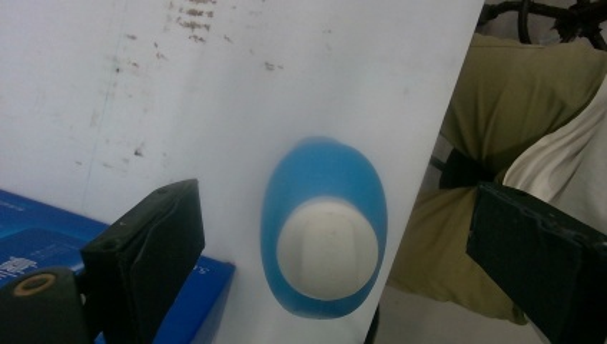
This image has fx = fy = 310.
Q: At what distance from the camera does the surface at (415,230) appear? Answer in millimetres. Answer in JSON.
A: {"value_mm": 436}
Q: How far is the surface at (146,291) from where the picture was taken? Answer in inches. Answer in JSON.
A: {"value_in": 2.7}
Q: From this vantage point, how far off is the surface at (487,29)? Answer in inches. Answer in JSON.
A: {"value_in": 34.3}
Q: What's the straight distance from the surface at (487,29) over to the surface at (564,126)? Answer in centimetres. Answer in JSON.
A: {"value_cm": 64.4}
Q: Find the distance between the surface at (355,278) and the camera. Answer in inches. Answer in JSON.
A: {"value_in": 3.9}
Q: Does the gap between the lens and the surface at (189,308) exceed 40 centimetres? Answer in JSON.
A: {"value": false}
